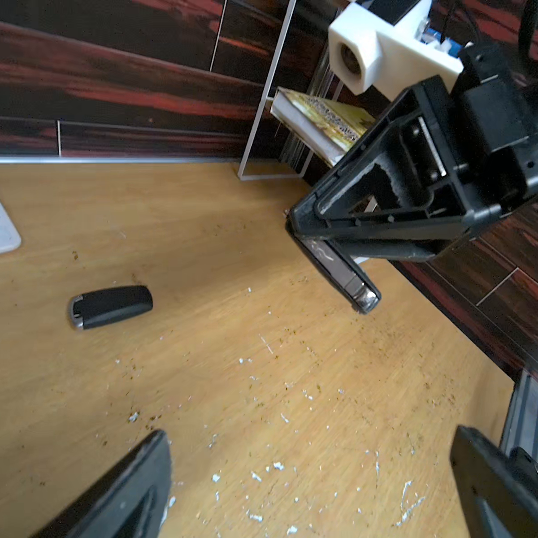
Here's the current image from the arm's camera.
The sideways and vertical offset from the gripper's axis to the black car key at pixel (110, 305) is 8.3 inches to the left and 3.4 inches down.
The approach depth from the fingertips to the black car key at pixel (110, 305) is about 8.3 inches.
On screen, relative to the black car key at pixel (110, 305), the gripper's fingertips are lower.
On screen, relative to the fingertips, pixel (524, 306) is higher.
